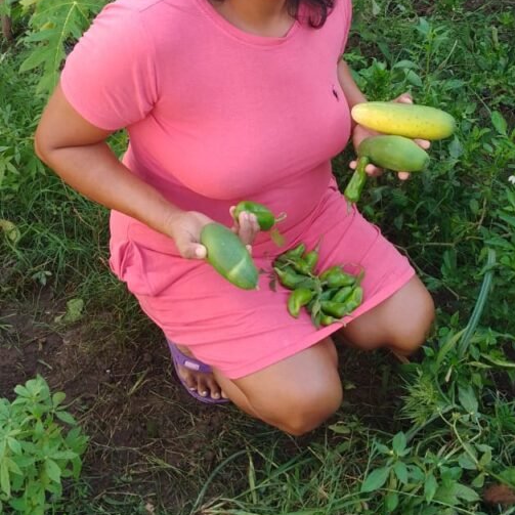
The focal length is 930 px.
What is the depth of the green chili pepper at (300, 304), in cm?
234.2
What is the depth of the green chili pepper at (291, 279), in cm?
239.3
